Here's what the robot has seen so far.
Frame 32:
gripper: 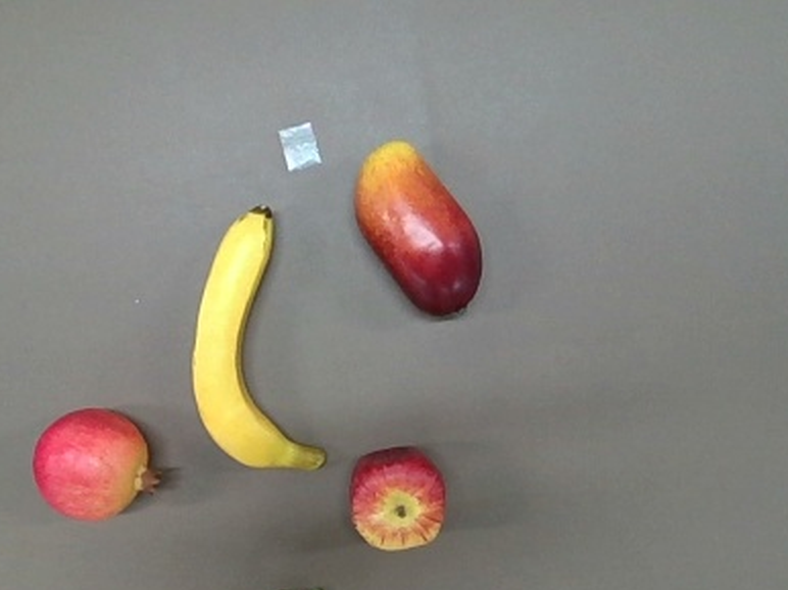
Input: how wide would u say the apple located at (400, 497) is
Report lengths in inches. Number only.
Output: 2.5
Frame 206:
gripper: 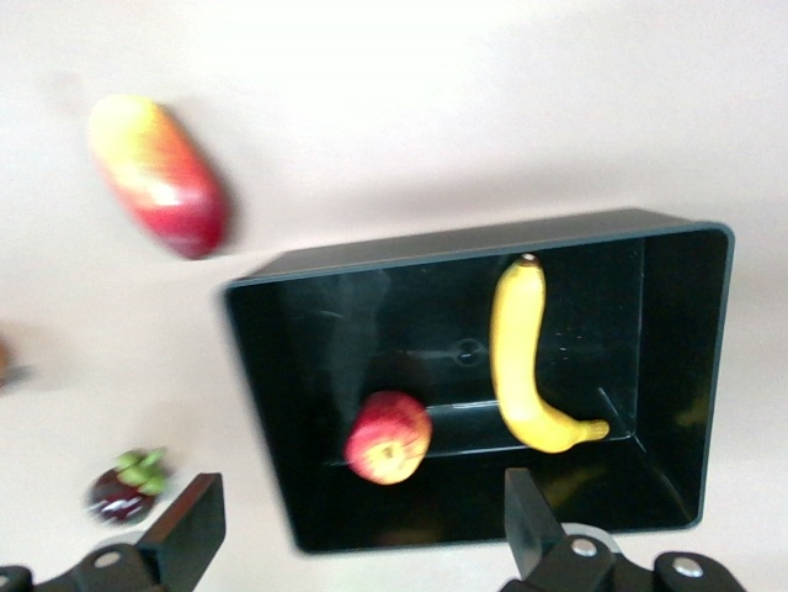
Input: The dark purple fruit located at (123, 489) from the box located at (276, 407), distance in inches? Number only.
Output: 7.5
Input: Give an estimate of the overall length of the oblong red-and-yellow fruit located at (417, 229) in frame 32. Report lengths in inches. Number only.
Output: 4.5
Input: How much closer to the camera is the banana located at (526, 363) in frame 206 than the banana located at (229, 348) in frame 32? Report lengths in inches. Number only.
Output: 6.1
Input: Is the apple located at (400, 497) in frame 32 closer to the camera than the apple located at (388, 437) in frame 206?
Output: no
